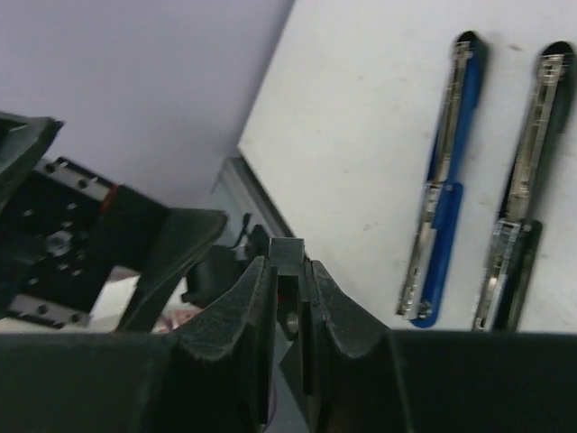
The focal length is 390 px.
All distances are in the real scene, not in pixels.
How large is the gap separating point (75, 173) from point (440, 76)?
0.353 m

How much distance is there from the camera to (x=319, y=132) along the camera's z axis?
1.849ft

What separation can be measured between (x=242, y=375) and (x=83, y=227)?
225 millimetres

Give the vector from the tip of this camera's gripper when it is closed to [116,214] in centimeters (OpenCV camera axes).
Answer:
(-11.1, -1.9, 10.5)

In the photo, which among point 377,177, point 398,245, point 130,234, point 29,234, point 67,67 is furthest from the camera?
point 67,67

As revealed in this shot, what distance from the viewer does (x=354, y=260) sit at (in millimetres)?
494

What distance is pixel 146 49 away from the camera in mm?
603

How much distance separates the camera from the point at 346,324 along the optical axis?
0.271 ft

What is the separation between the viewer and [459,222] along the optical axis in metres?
0.380

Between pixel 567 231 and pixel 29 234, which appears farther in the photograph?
pixel 567 231

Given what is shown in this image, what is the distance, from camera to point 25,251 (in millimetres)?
222

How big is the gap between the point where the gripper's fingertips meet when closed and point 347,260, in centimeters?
36.5

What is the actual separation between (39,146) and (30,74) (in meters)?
0.508

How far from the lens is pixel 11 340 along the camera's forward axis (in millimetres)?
33

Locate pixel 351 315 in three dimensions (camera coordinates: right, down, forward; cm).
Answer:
(1.4, 2.2, 8.8)

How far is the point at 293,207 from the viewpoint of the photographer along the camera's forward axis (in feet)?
1.995

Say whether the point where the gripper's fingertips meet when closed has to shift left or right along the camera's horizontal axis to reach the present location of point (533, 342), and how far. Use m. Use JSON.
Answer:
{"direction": "right", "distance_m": 0.021}

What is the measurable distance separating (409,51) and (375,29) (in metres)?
0.071

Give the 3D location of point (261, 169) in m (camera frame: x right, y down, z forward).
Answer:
(-0.046, -0.083, 0.693)

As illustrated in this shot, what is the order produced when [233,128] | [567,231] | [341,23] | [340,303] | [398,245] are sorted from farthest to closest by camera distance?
[233,128], [341,23], [398,245], [567,231], [340,303]

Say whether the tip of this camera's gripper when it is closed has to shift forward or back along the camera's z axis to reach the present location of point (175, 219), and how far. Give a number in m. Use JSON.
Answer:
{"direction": "forward", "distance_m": 0.111}

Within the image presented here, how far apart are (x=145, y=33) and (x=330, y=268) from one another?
44.3 centimetres

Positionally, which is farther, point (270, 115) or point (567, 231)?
point (270, 115)

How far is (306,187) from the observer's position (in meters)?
0.582

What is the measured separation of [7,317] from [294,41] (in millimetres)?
551

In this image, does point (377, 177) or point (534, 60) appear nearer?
point (534, 60)

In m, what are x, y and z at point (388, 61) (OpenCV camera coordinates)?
(0.119, -0.185, 0.464)
